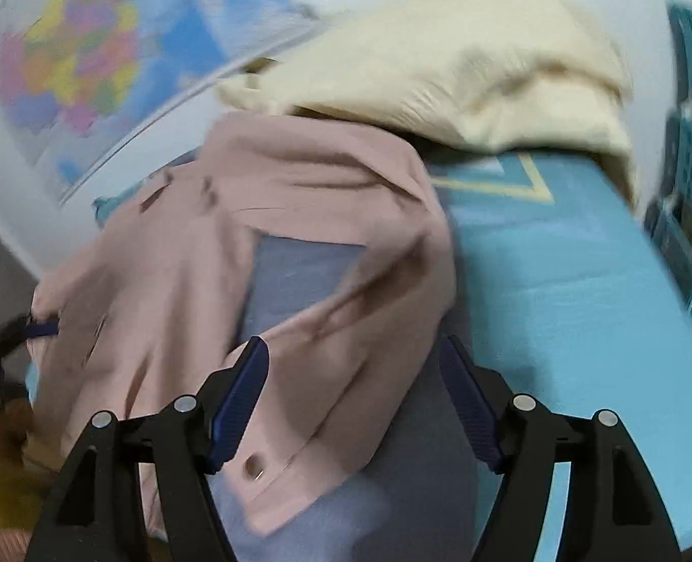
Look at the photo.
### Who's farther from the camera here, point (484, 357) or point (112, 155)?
Point (112, 155).

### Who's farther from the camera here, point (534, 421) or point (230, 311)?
Point (230, 311).

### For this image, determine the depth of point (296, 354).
Approx. 7.7 in.

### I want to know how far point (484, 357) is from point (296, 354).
Approx. 4.5 in.

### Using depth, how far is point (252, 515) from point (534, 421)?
Approx. 6.5 in.

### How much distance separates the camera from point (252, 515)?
Approx. 5.6 in.

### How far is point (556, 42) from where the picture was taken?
Approx. 5.7 in.

